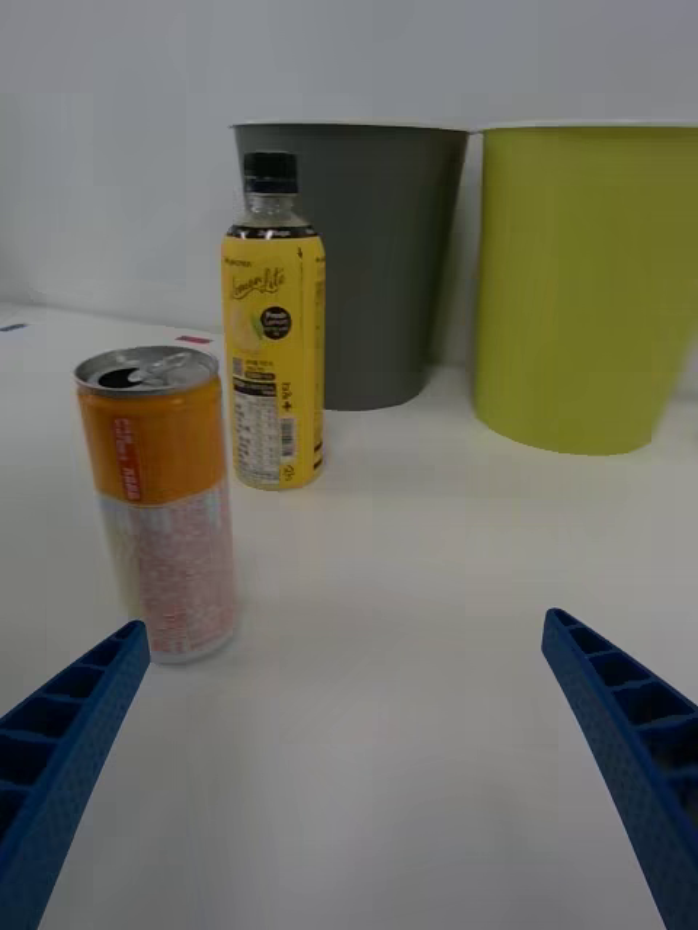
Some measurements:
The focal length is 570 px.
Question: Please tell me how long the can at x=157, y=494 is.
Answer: 13.7 cm

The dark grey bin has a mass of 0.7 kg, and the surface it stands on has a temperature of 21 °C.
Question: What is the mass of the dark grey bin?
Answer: The dark grey bin has a mass of 0.7 kg.

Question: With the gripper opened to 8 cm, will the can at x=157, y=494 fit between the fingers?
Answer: yes

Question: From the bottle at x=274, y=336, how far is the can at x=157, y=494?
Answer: 15.7 cm

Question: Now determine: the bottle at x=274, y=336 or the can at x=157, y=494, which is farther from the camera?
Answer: the bottle

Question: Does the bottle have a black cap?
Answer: Yes, it does.

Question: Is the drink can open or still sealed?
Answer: Open

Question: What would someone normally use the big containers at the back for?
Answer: They look like bins, which are normally used for holding rubbish.

